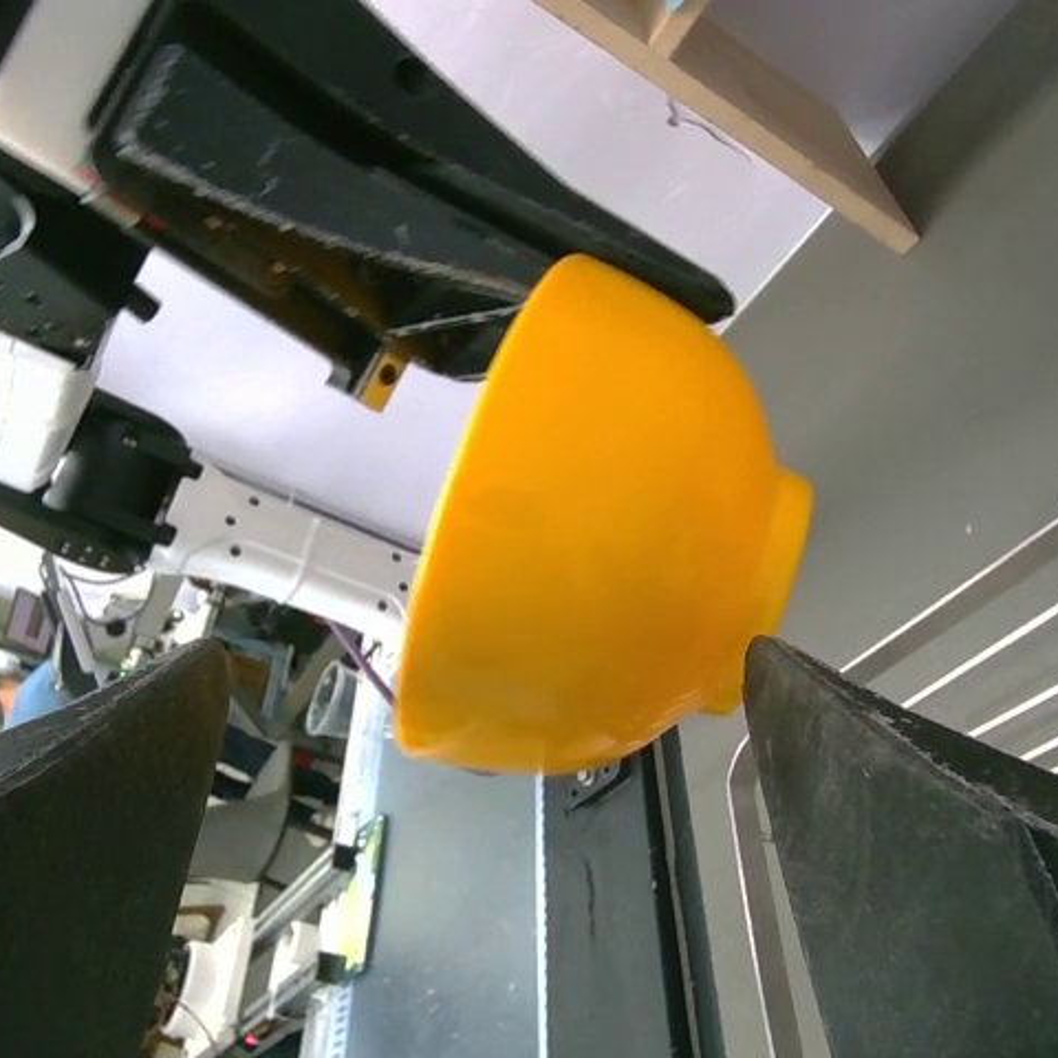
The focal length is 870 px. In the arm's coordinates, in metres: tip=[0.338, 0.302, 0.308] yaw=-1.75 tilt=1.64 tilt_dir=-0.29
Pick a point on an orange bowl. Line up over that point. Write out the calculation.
Orange bowl: at (594, 530)
Spot straight below the gripper: (485, 653)
Gap right in the image ~ 0.028 m
Gap up in the image ~ 0.006 m
Image right, in the arm's axes = (cos(yaw), sin(yaw)) = (cos(-1.75), sin(-1.75)) = (-0.178, -0.984)
Image up, in the arm's axes = (-sin(yaw), cos(yaw)) = (0.984, -0.178)
Move = gap right * image right + gap up * image up = 0.028 * (-0.178, -0.984) + 0.006 * (0.984, -0.178) = (0.001, -0.029) m
New position = tip + move = (0.338, 0.302) + (0.001, -0.029) = (0.339, 0.273) m
Distance to move = sqrt(0.001**2 + (-0.029)**2) = 0.029 m
Lined up to begin with (within 0.02 m)? 0.029 >= 0.02, so no
